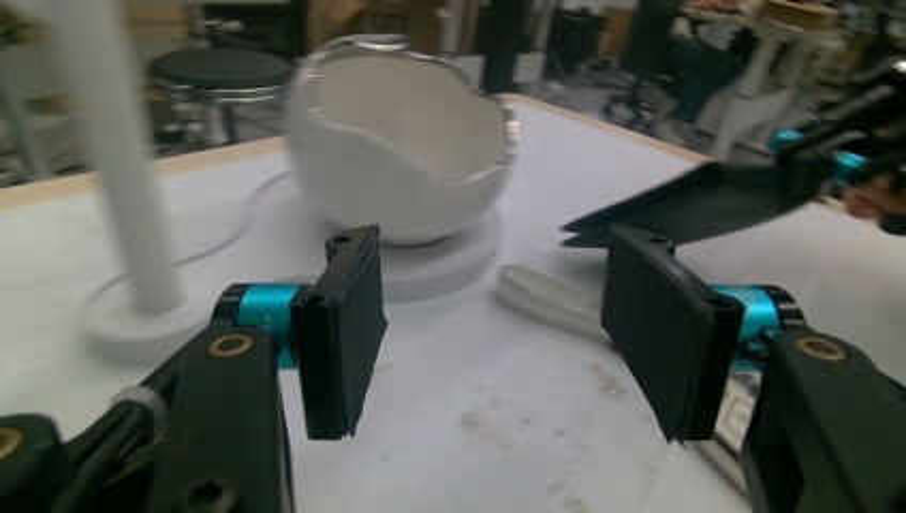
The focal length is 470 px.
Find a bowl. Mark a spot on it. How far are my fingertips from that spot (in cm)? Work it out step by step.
Where the fingertips would meet: at (492, 287), depth ≈ 11.4 cm
Bowl: at (396, 150), depth ≈ 21.8 cm
Forward = object depth - fingertip depth = 21.8 - 11.4 = 10.4 cm
Right of the fingertips ≈ -3.6 cm
Down from the fingertips ≈ -5.7 cm
Straight-line distance = √(forward² + right² + down²) = √(10.4² + (-3.6)² + (-5.7)²) = 12.4 cm
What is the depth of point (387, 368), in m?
0.219
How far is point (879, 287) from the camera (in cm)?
35.3
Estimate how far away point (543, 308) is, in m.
0.262
